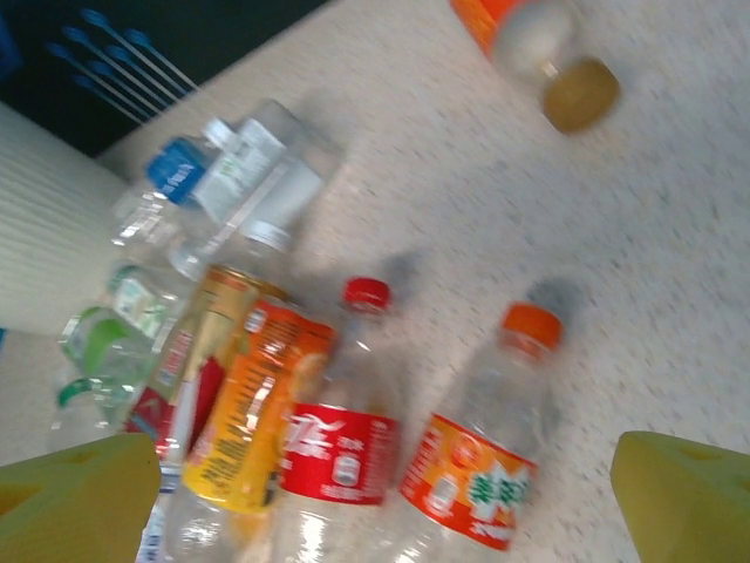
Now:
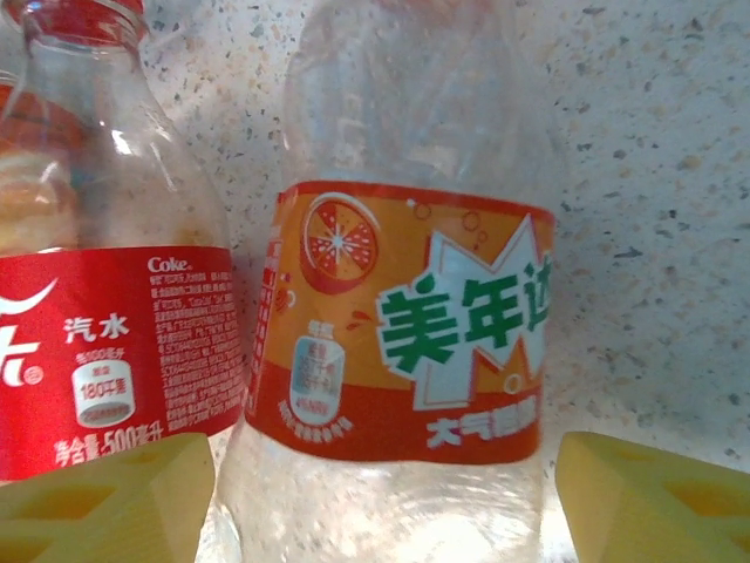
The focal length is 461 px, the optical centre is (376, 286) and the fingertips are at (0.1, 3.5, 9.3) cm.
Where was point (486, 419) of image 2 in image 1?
[494, 530]
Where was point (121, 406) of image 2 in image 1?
[351, 479]
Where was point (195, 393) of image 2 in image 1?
[375, 483]
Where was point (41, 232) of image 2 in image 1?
[336, 398]
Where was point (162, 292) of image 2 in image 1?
[375, 435]
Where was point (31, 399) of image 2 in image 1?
[320, 464]
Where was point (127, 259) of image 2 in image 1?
[368, 419]
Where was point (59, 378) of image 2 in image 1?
[332, 459]
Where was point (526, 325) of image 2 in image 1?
[517, 501]
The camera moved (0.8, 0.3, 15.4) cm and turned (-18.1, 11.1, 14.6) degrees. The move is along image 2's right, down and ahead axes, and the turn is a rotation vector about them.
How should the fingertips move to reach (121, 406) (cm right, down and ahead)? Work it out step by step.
Same point in image 1: (351, 479)
Lens distortion: small
Without the rotation = (351, 479) rotated by (18.1, -11.1, -14.6) degrees = (295, 337)
Parallax in x = 295 - 121 = 174 px
Pixels from centre = 295 - 376 = -81 px
Depth = (focal length * move right - pixels from centre * move ahead) / parallax = (461 * 0.8 - (-81) * 15.4) / 174 = (368.8 - (-1247.4)) / 174 = 1616.2 / 174 = 9.3 cm
Right of the camera = (x - centre x) * depth / focal length = (121 - 376) * 9.3 / 461 = -5.1 cm
Down from the camera = (y - centre y) * depth / focal length = (406 - 286) * 9.3 / 461 = 2.4 cm
Offset = (right, down, depth) - fingertips = (-5.1, 2.4, 9.3) - (0.1, 3.5, 9.3) = (-5.2, -1.1, 0.0) cm
Between the fingers? no
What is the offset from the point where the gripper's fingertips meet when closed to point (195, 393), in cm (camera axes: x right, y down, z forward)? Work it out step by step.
Same point in image 1: (375, 483)
Lens distortion: small
Without the rotation = (375, 483) rotated by (18.1, -11.1, -14.6) degrees = (317, 334)
Parallax in x = 317 - 195 = 122 px
Pixels from centre = 317 - 376 = -59 px
Depth = (focal length * move right - pixels from centre * move ahead) / parallax = (461 * 0.8 - (-59) * 15.4) / 122 = (368.8 - (-908.6)) / 122 = 1277.4 / 122 = 10.5 cm
Right of the camera = (x - centre x) * depth / focal length = (195 - 376) * 10.5 / 461 = -4.1 cm
Down from the camera = (y - centre y) * depth / focal length = (393 - 286) * 10.5 / 461 = 2.4 cm
Offset = (right, down, depth) - fingertips = (-4.1, 2.4, 10.5) - (0.1, 3.5, 9.3) = (-4.2, -1.1, 1.2) cm
Between the fingers? maybe
